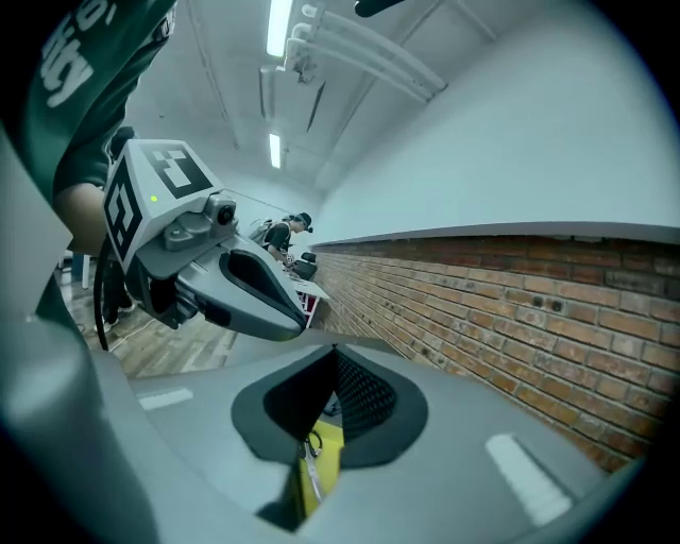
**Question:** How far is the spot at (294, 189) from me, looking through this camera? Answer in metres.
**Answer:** That's 4.225 metres.

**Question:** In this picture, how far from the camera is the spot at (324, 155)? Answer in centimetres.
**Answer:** The camera is 291.2 centimetres from the spot at (324, 155).

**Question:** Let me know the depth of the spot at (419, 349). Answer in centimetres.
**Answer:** The spot at (419, 349) sits about 72.1 centimetres away.

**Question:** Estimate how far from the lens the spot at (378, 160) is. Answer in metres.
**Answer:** It's about 1.636 metres away.

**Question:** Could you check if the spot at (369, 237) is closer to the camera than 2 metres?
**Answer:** Yes

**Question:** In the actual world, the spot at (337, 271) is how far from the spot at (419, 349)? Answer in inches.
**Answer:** ~60.5 inches

